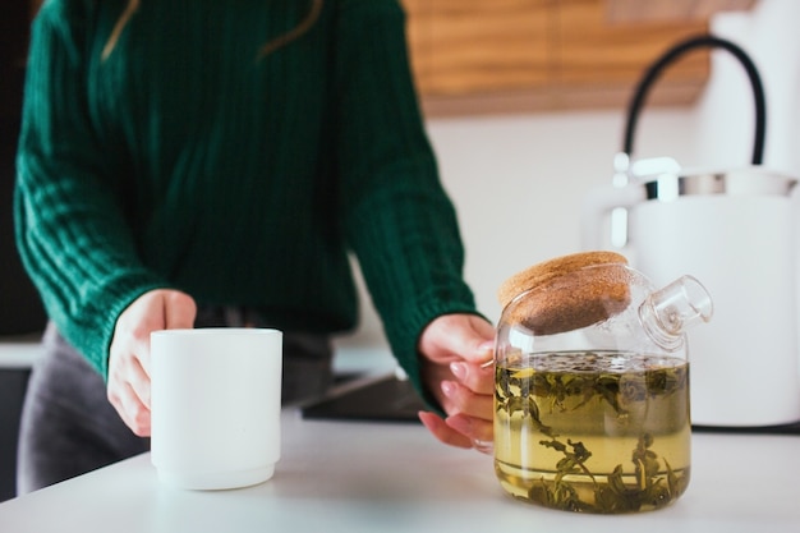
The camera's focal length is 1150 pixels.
the glass teapot at <594, 385> camera range: 0.640 metres
depth to the cork teapot lid at <568, 292>: 0.666 metres
camera depth of the white ceramic mug at <216, 407>: 0.685 metres
distance from camera to the spot at <413, 177>: 0.994 metres
the spot at <748, 234> vs the spot at <661, 297> farther: The spot at <748, 234>
depth at the spot at <258, 370>: 0.699 metres
direct distance the glass teapot at <594, 385>–the white ceramic mug at <216, 407>: 0.223 metres
